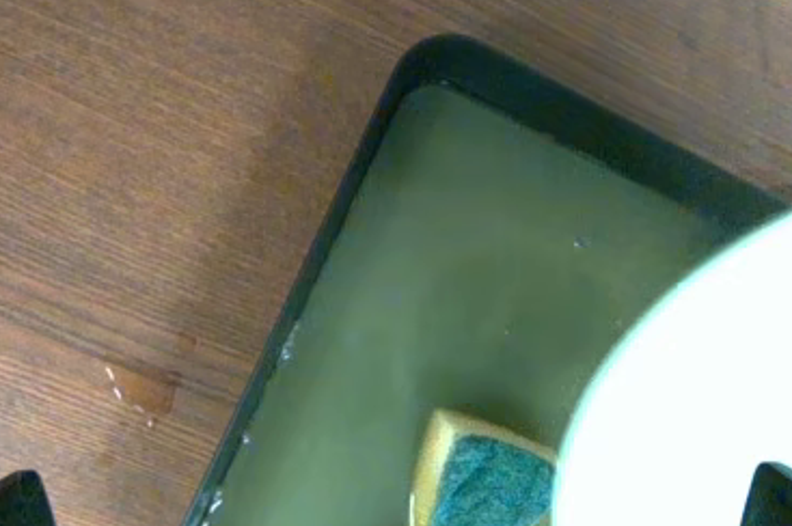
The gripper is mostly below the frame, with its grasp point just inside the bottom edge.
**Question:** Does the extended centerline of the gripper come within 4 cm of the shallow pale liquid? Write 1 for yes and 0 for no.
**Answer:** 0

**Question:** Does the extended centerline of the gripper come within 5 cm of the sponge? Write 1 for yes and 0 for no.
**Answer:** 0

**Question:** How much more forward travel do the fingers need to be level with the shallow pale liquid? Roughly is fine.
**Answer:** About 21 cm.

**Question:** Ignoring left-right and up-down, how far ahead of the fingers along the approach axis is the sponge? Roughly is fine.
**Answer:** About 14 cm.

